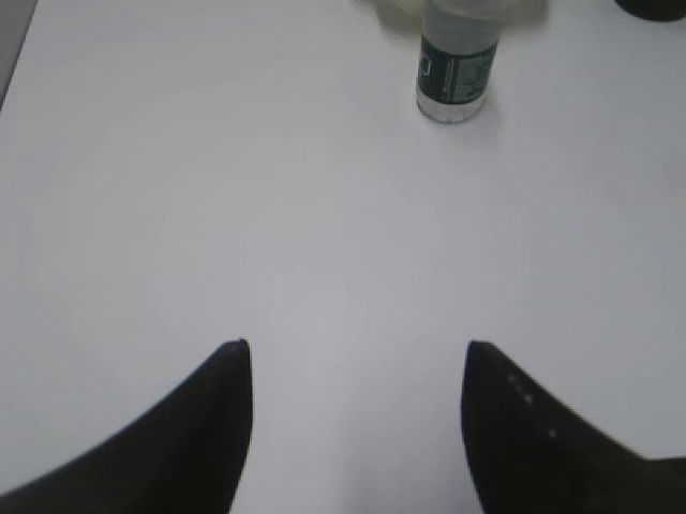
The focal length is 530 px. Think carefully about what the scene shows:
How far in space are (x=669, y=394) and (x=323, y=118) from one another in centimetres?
32.6

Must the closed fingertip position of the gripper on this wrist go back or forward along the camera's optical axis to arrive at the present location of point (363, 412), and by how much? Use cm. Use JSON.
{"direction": "forward", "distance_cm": 21.7}

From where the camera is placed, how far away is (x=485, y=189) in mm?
416

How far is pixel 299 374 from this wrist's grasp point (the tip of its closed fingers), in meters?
0.240

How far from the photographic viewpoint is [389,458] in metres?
0.324

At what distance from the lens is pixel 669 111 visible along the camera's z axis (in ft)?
1.462

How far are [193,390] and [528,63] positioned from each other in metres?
0.468

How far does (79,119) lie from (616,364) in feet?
1.536

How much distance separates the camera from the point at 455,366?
1.146 ft

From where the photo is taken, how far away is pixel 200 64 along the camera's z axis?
1.628ft

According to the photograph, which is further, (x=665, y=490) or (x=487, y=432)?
(x=487, y=432)

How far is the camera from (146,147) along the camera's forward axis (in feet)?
1.481

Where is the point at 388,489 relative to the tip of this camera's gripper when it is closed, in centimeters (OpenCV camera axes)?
(2.5, 11.8, 19.5)

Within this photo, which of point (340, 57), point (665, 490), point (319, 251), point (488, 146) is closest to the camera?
point (665, 490)

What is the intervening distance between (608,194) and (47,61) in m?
0.513

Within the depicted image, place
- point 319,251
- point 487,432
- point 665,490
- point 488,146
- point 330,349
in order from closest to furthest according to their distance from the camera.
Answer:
point 665,490 → point 487,432 → point 330,349 → point 319,251 → point 488,146

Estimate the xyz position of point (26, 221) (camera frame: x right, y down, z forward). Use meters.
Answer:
(-0.250, -0.013, 0.420)

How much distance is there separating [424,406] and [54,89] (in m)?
0.428

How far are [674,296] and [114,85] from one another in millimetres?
490

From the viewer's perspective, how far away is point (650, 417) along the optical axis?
0.330 meters

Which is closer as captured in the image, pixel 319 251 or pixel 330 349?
pixel 330 349

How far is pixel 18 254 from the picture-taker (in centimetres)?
40.6

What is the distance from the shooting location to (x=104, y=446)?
78 millimetres

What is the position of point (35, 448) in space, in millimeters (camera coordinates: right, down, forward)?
(-194, 133, 336)

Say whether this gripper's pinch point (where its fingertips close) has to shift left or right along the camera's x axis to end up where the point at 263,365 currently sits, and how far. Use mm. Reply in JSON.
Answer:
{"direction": "left", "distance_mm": 56}

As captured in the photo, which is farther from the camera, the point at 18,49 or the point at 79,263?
the point at 18,49

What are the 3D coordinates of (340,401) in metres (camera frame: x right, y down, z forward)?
(-0.002, 0.106, 0.342)
